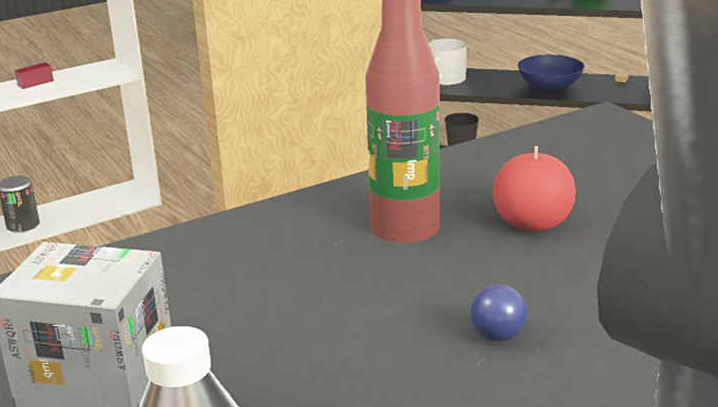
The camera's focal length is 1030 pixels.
the ball at (498, 313) camera range - 0.712 m
the bottle at (403, 120)/the box at (79, 345) closer to camera - the box
depth reading for point (696, 79) - 0.331 m
